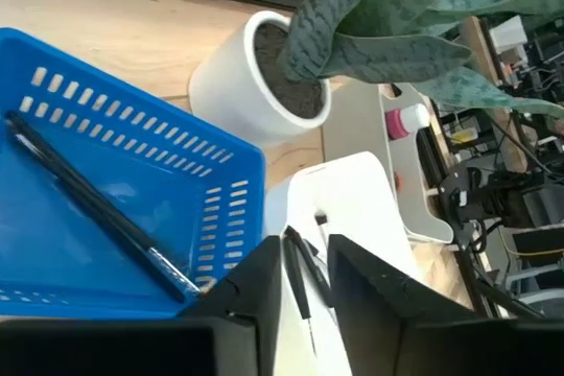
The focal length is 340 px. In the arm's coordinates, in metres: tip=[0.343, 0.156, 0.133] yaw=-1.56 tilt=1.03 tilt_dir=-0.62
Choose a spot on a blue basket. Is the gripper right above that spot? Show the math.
Blue basket: pixel (189, 154)
Where the gripper would land: (131, 291)
Error right in the image ≈ 0.012 m
Error up in the image ≈ 0.087 m
Image right, in the arm's axes = (cos(yaw), sin(yaw)) = (cos(-1.56), sin(-1.56)) = (0.011, -1.000)
Image up, in the arm's axes = (-sin(yaw), cos(yaw)) = (1.000, 0.011)
Move = error right × image right + error up × image up = 0.012 × (0.011, -1.000) + 0.087 × (1.000, 0.011) = (0.087, -0.011) m
Goal = tip + move = (0.343, 0.156) + (0.087, -0.011) = (0.430, 0.145) m
Distance to move = √(0.087² + (-0.011)²) = 0.088 m
Lined up (within 0.02 m)? 0.088 ≥ 0.02, so no
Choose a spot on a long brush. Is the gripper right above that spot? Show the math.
Long brush: pixel (98, 207)
Where the gripper would land: (131, 291)
Error right in the image ≈ -0.032 m
Error up in the image ≈ 0.042 m
Image right, in the arm's axes = (cos(yaw), sin(yaw)) = (cos(-1.56), sin(-1.56)) = (0.011, -1.000)
Image up, in the arm's axes = (-sin(yaw), cos(yaw)) = (1.000, 0.011)
Move = error right × image right + error up × image up = -0.032 × (0.011, -1.000) + 0.042 × (1.000, 0.011) = (0.042, 0.032) m
Goal = tip + move = (0.343, 0.156) + (0.042, 0.032) = (0.385, 0.188) m
Distance to move = √(0.042² + 0.032²) = 0.053 m
Lined up (within 0.02 m)? 0.053 ≥ 0.02, so no
